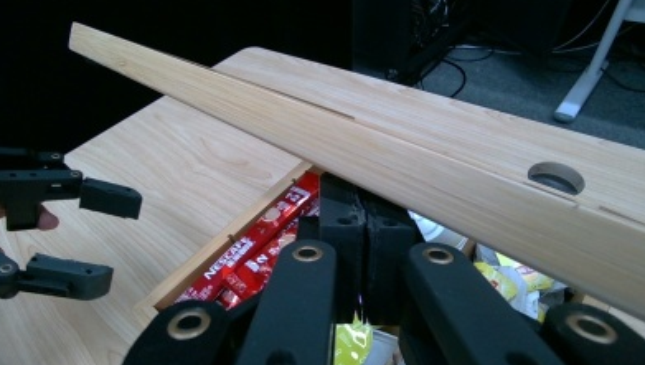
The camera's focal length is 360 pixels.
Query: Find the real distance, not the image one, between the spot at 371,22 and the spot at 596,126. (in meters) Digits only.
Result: 0.96
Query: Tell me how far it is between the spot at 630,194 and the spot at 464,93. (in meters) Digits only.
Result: 1.34
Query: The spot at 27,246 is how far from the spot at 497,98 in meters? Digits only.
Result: 1.60
